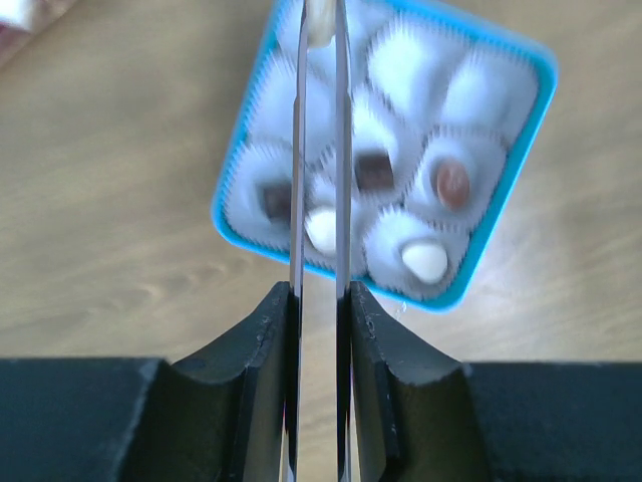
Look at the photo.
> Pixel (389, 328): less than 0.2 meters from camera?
Yes
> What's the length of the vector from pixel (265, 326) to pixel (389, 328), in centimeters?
Roughly 3.2 centimeters.
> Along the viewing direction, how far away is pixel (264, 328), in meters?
Roughly 0.099 meters.
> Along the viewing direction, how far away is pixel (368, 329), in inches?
The camera is 3.9 inches from pixel (368, 329).
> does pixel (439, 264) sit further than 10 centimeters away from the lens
Yes
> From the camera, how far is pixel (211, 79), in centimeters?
That's 30.0 centimeters.
